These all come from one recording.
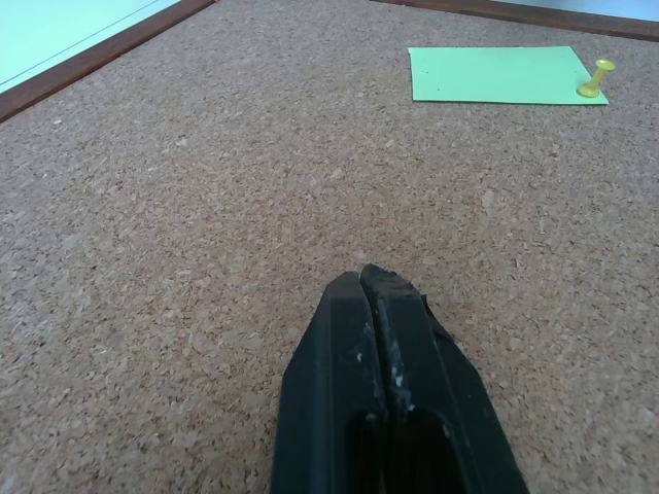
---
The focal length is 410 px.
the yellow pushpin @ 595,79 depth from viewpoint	159 mm.
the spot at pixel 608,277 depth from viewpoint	107 mm.
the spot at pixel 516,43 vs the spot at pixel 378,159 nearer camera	The spot at pixel 378,159.
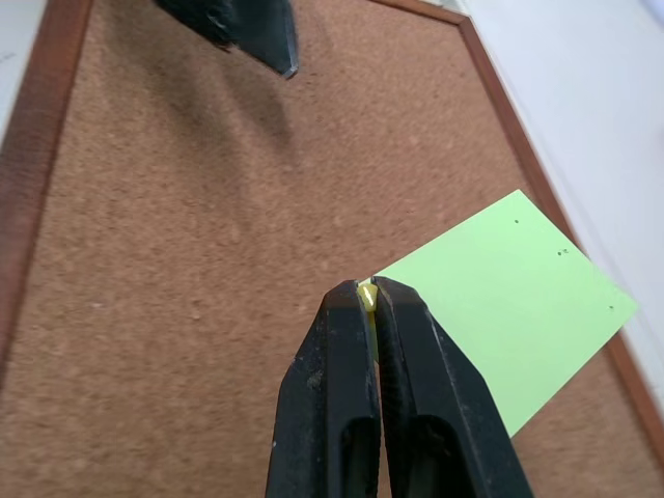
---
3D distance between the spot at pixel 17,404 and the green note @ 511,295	147 mm.
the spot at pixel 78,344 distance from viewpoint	132 mm.
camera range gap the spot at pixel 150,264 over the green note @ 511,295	35 mm.
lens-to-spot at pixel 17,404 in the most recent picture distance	119 mm.
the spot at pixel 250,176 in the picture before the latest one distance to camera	138 mm.
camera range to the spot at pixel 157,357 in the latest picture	138 mm.
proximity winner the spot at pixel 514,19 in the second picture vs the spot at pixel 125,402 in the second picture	The spot at pixel 125,402 in the second picture.
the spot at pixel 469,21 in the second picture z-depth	337 mm.
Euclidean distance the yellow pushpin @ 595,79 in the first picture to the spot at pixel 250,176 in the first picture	142 mm.
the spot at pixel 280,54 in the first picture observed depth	197 mm.
